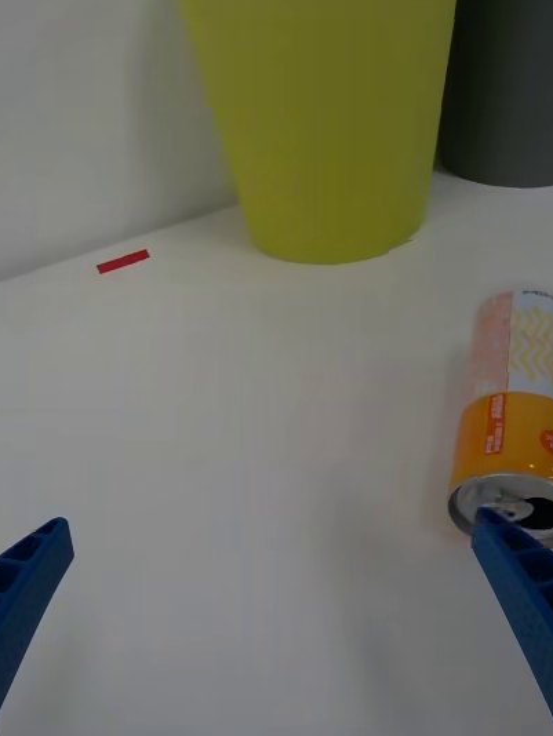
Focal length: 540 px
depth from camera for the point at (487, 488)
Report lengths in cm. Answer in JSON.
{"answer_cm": 21.4}
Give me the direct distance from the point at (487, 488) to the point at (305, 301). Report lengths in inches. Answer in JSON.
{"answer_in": 8.6}
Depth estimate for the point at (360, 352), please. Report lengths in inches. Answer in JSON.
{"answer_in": 13.5}
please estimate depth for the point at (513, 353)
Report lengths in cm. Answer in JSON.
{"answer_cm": 25.0}
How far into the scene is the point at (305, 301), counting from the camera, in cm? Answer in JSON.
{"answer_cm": 39.8}
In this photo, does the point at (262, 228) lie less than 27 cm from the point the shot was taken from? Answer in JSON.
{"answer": false}
